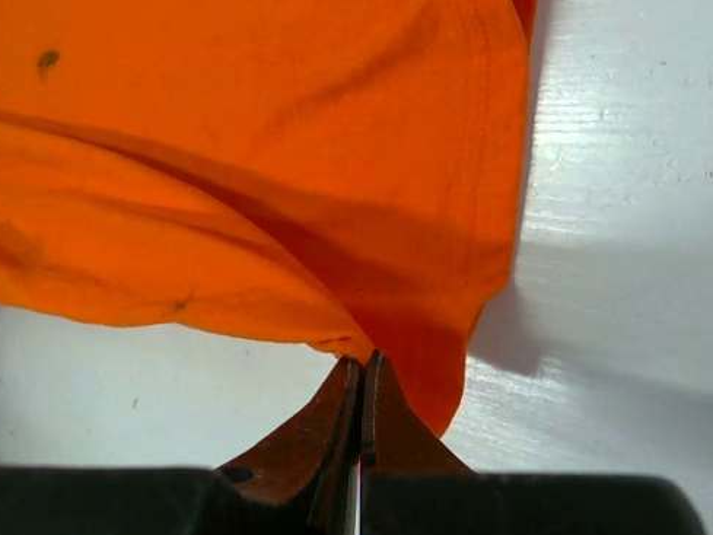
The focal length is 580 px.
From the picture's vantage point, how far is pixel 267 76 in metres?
0.241

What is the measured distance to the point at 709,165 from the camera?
0.152m

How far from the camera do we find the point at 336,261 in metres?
0.228

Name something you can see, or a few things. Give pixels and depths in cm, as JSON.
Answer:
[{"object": "hem", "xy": [489, 184], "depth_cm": 18.8}]

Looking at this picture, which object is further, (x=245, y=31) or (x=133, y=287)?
(x=133, y=287)

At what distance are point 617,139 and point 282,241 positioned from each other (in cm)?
13.5

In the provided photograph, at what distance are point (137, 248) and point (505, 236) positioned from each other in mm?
187

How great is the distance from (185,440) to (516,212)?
0.214 meters

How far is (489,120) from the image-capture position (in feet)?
0.611

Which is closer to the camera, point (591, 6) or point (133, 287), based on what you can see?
point (591, 6)

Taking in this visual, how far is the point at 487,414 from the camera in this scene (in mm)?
198

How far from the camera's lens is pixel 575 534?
0.030 metres

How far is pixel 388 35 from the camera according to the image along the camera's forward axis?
0.664ft

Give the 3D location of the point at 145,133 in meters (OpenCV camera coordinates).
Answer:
(-0.104, -0.066, 0.291)

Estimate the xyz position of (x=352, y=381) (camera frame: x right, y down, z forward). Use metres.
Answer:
(-0.001, 0.024, 0.122)

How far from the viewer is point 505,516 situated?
1.22 inches

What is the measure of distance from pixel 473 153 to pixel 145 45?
0.599ft

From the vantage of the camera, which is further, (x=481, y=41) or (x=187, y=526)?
(x=481, y=41)
